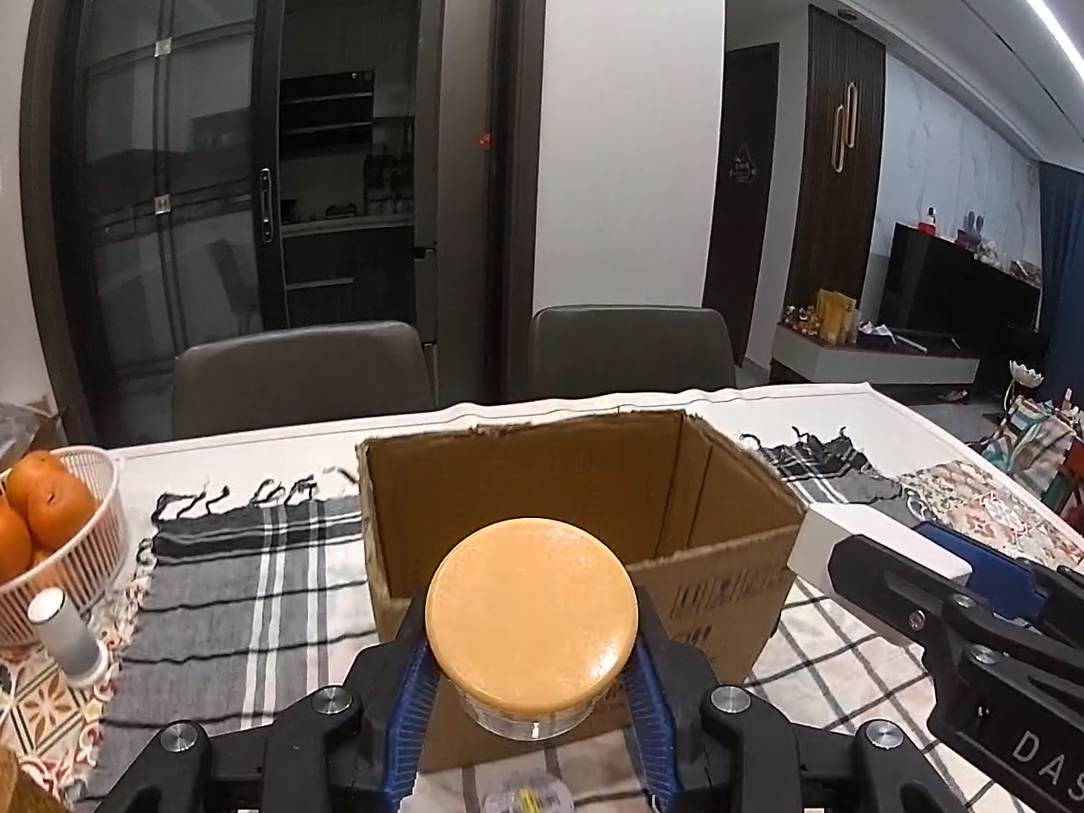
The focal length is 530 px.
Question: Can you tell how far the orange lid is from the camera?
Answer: Approximately 9.3 centimeters.

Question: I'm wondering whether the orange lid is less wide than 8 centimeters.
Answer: Yes.

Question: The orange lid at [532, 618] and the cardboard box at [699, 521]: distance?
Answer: Approximately 30.9 centimeters.

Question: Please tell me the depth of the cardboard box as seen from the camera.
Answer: Approximately 37.5 centimeters.

